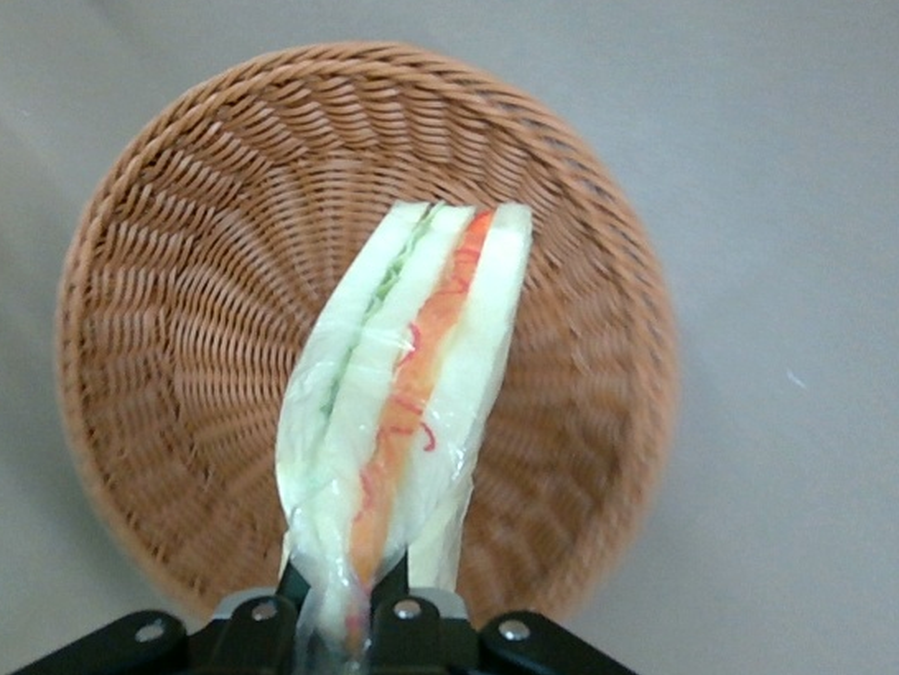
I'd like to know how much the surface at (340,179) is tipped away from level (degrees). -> About 1°.
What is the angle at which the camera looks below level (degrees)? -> About 81°.
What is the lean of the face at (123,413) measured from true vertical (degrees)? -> About 32°.
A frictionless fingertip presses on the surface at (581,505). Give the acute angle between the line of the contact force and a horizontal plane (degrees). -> About 27°.
